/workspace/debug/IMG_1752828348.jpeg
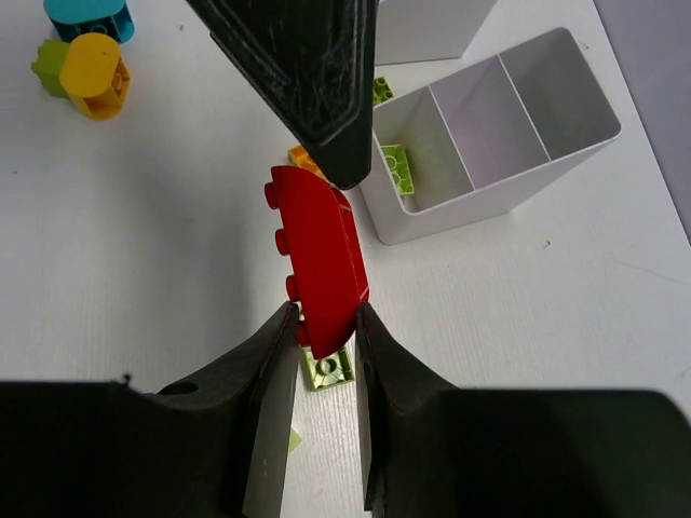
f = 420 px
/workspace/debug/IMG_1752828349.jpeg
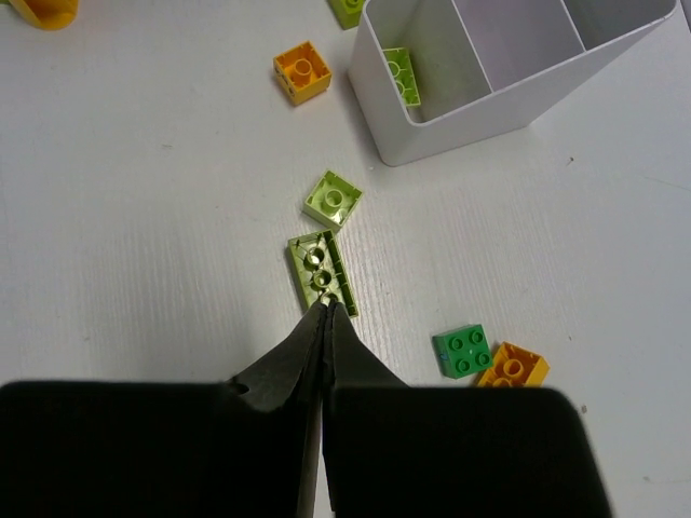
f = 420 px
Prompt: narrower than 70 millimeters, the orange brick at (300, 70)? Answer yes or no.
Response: yes

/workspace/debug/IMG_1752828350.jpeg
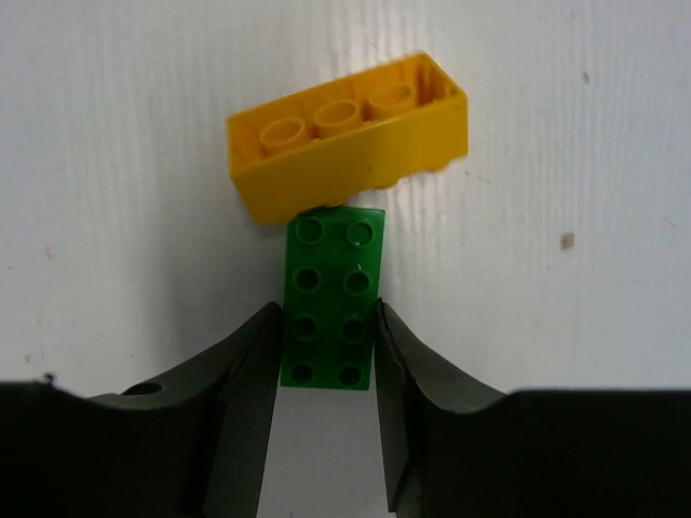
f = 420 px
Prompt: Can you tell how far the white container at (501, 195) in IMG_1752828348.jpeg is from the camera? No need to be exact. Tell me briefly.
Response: 336 millimeters.

